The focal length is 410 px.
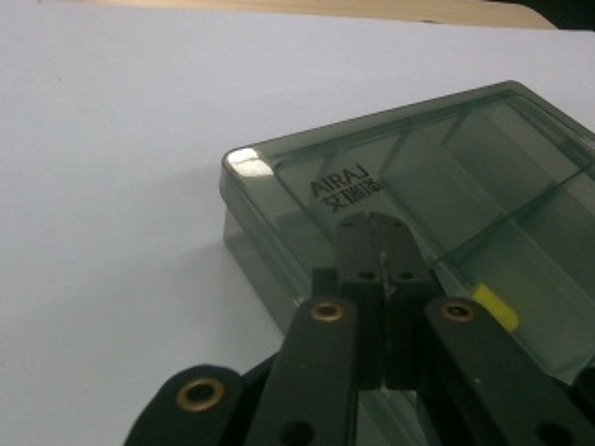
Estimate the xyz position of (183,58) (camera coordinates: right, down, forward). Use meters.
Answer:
(-0.067, -0.097, 0.243)

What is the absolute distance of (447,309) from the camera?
0.227 feet

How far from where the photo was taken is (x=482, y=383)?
0.051 meters

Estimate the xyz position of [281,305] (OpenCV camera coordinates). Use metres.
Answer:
(-0.005, 0.030, 0.148)

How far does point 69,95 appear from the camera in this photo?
0.203m

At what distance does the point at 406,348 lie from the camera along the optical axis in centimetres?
7.6

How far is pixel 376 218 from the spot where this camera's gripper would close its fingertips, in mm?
10

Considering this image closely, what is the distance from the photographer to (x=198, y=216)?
0.179 meters

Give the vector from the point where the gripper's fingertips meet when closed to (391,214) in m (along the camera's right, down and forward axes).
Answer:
(0.018, -0.011, 0.040)

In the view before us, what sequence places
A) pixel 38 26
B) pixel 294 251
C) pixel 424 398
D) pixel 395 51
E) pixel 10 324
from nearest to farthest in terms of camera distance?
1. pixel 424 398
2. pixel 294 251
3. pixel 10 324
4. pixel 38 26
5. pixel 395 51

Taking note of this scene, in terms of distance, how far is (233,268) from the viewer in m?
0.168

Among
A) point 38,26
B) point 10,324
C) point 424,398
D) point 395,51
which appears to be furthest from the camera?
point 395,51

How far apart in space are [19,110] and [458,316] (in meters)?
0.207

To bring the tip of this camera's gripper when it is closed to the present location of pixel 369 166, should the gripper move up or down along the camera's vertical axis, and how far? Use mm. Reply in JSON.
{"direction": "up", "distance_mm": 31}

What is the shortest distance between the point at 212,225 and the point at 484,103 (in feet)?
0.524

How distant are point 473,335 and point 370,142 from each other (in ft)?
0.397

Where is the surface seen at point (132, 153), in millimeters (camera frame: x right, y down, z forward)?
(-75, -32, 191)

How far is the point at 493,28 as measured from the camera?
0.399 m

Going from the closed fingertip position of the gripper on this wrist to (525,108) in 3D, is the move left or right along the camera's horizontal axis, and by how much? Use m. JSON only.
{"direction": "right", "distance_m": 0.114}

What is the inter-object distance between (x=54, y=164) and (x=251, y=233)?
0.329 feet

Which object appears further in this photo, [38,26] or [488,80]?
[488,80]

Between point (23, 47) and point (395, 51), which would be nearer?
point (23, 47)

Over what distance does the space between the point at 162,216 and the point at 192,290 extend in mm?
37

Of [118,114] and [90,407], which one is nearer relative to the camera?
[90,407]

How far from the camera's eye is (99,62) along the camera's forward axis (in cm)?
22.2

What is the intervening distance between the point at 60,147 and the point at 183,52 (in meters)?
0.099

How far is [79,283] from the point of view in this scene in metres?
0.150
